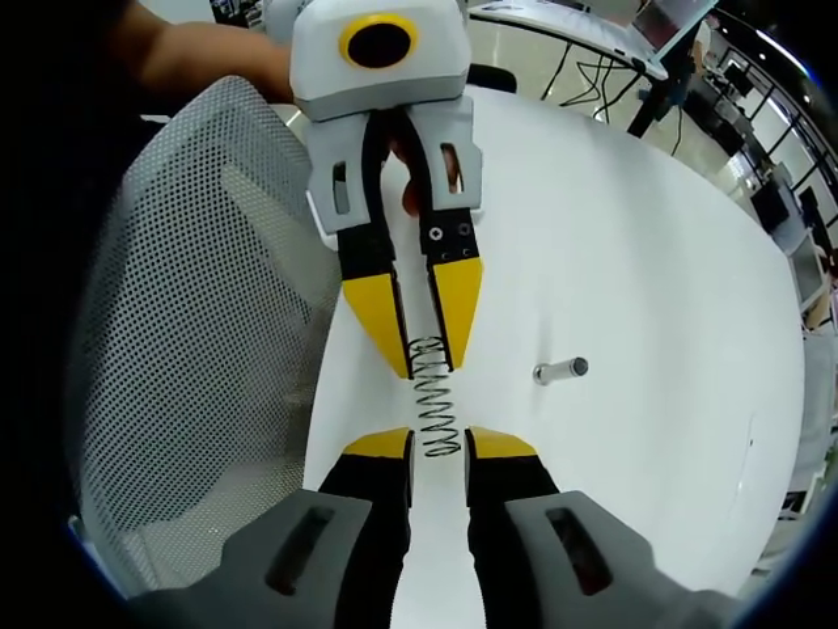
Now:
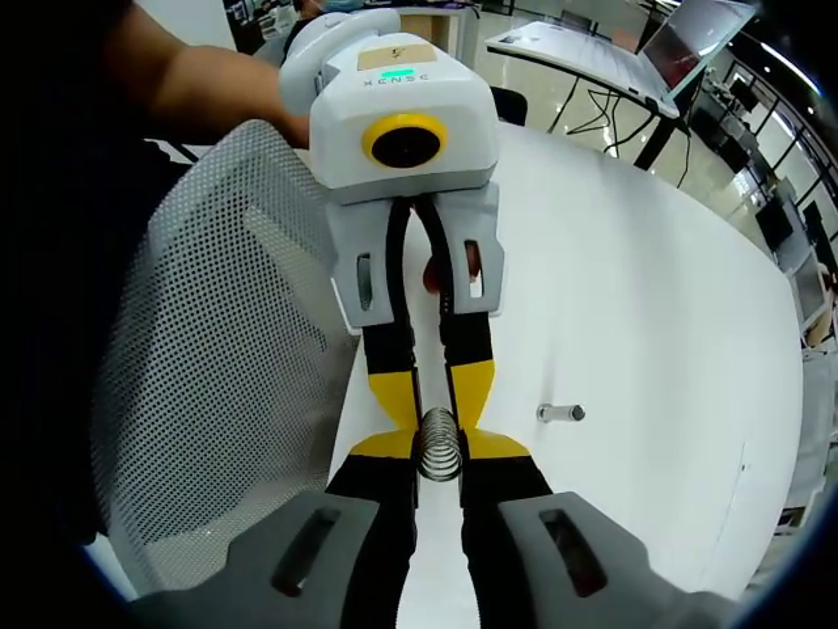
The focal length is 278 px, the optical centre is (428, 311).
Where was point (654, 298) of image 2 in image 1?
[651, 260]
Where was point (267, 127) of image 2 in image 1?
[244, 82]
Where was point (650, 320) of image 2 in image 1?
[648, 282]
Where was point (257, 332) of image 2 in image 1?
[232, 294]
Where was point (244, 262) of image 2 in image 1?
[221, 223]
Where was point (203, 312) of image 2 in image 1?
[176, 272]
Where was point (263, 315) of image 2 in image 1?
[239, 276]
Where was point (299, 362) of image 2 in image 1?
[278, 329]
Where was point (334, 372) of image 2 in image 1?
[317, 341]
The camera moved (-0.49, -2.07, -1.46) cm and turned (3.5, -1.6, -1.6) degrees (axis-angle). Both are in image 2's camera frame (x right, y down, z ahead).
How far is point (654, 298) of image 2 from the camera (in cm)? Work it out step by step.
Match in image 1: (651, 260)
Lens distortion: too large to triangulate
Depth by eye ≈ 24.1 cm
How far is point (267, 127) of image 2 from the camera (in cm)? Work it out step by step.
Match in image 1: (244, 82)
Lens distortion: too large to triangulate
Depth by eye ≈ 12.0 cm
